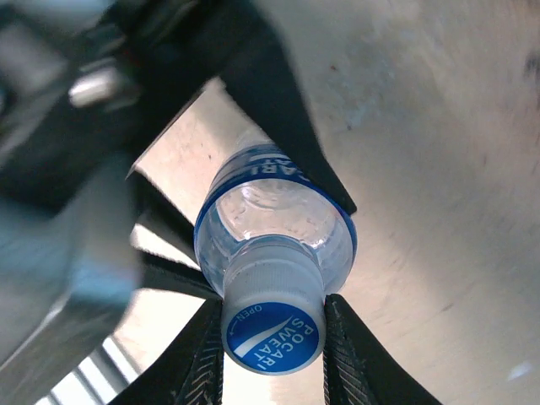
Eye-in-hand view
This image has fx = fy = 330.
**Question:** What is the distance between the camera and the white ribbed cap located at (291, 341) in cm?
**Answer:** approx. 6.7 cm

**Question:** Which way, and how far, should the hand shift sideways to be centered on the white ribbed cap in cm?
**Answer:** right 0.3 cm

